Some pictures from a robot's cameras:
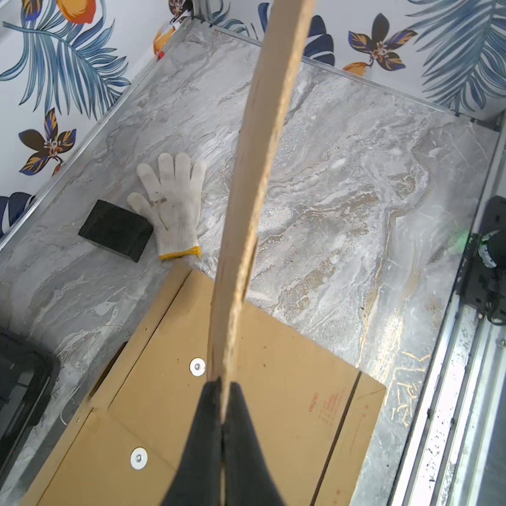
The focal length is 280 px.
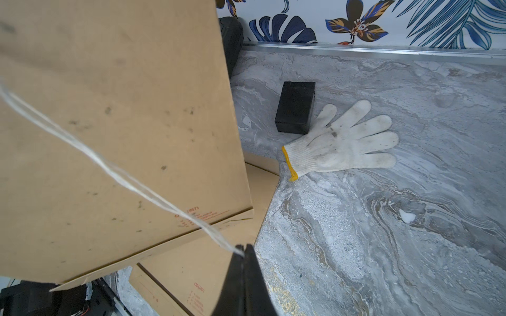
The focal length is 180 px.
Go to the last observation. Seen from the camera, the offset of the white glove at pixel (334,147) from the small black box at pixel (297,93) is 7 cm to the right, 11 cm down and 3 cm back.
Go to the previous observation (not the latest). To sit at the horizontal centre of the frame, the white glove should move right.
